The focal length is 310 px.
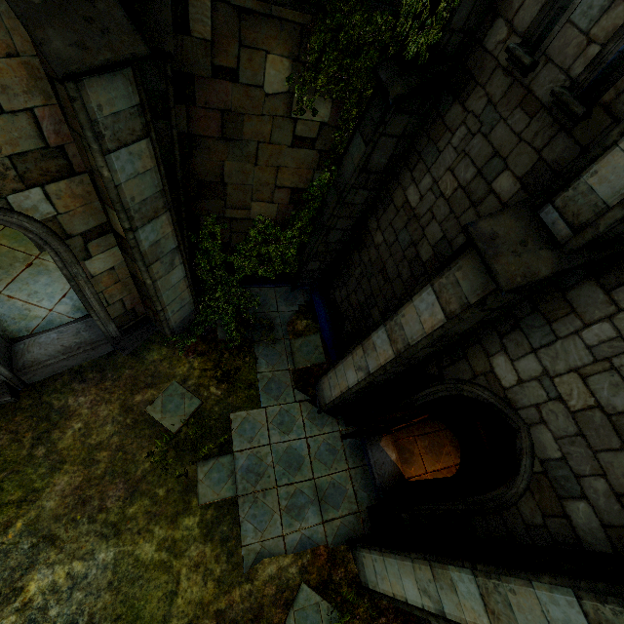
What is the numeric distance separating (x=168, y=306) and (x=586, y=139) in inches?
267

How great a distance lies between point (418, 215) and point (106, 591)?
315 inches

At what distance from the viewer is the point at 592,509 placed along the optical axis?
10.3 ft

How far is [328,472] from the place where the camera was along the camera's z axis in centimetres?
668

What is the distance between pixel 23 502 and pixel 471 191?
8.70 meters

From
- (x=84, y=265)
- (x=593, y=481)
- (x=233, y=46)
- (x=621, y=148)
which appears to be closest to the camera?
(x=621, y=148)

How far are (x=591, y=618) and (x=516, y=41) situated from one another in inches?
231

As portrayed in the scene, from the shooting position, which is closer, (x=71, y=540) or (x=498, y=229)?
(x=498, y=229)

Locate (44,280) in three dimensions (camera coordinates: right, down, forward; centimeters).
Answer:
(-621, -74, 724)

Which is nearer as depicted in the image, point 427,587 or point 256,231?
point 427,587

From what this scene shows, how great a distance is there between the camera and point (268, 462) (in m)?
6.43

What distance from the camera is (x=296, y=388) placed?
7.36 metres

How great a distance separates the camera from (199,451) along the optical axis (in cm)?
632

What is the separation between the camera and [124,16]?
3258mm

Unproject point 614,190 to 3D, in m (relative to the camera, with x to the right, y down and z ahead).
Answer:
(2.48, -1.00, 2.56)

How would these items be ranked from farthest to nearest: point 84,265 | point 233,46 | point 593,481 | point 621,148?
point 84,265 → point 233,46 → point 593,481 → point 621,148

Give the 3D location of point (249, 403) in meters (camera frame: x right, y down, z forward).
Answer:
(-1.40, 2.03, 6.96)

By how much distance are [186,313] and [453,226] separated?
574 cm

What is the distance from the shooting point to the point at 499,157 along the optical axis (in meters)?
3.96

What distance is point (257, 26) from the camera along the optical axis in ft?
14.5

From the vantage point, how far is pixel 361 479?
675 centimetres

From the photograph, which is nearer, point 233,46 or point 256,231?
point 233,46

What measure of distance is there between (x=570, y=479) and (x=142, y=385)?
730 centimetres
